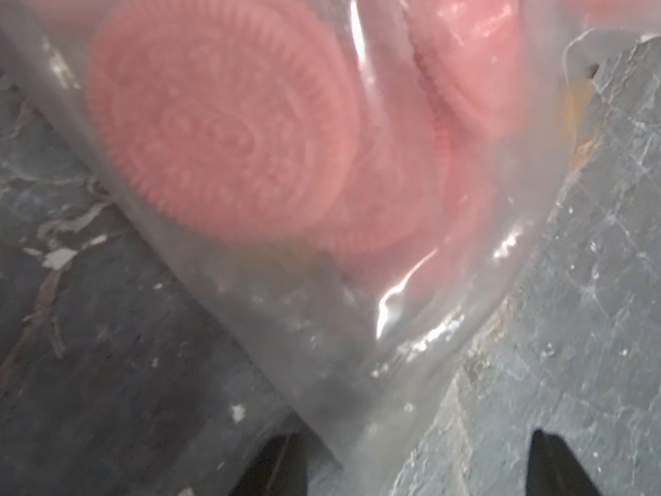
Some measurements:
[INFO] estimated 3D distance, the point at (19, 484) to the point at (490, 476): 4.1 in
[INFO] camera depth of the point at (183, 256): 4.8 in
[INFO] the point at (19, 484) depth value: 4.7 in
[INFO] lens-to-point at (150, 254) distance: 4.8 in
